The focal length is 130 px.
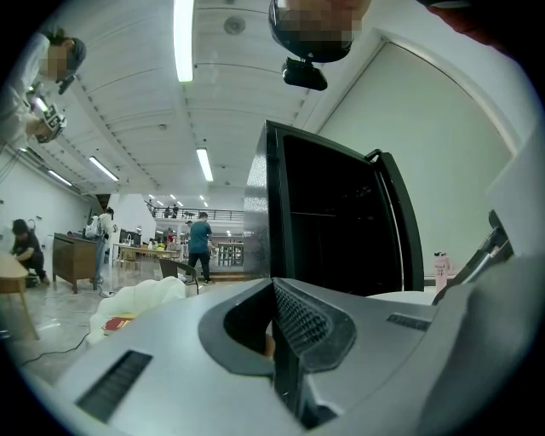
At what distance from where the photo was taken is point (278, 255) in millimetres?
157

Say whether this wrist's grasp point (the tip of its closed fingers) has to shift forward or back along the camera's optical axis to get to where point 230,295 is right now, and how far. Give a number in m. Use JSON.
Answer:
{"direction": "back", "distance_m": 0.036}

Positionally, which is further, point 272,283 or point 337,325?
point 272,283

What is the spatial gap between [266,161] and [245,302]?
7.84 inches

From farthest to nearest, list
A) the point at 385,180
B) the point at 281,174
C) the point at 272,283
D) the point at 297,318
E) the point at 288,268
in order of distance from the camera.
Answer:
the point at 385,180 → the point at 281,174 → the point at 288,268 → the point at 272,283 → the point at 297,318

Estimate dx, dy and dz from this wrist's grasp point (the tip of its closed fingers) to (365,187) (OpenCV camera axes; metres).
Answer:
(0.298, -0.151, 0.251)

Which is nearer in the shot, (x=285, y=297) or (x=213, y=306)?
(x=213, y=306)

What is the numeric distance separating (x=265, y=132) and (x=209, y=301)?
0.284 meters

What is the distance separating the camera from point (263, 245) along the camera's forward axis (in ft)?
0.588

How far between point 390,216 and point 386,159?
7.39 inches

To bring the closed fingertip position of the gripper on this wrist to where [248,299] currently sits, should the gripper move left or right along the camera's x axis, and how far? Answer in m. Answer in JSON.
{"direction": "left", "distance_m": 0.023}

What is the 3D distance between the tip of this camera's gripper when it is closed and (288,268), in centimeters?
4.7

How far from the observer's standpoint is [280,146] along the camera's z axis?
8.97 inches

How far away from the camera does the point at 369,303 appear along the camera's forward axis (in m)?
0.054

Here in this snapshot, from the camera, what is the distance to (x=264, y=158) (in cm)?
21.6

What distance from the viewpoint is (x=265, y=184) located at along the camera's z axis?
0.198 m

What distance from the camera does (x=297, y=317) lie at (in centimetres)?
7.3

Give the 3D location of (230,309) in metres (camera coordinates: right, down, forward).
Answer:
(-0.023, 0.051, 0.060)

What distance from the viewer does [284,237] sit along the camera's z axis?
0.536 ft

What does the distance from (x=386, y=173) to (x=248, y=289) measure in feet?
1.548

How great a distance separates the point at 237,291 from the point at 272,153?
0.213 meters

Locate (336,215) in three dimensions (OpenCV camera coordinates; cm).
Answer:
(25.2, -0.6, 46.9)

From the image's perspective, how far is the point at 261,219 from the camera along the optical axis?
20.0 centimetres

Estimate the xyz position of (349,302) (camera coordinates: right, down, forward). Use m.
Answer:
(0.045, 0.049, 0.059)

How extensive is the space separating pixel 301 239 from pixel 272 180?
395 millimetres

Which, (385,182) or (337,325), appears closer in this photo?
(337,325)

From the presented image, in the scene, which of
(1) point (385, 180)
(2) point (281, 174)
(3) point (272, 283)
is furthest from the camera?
(1) point (385, 180)
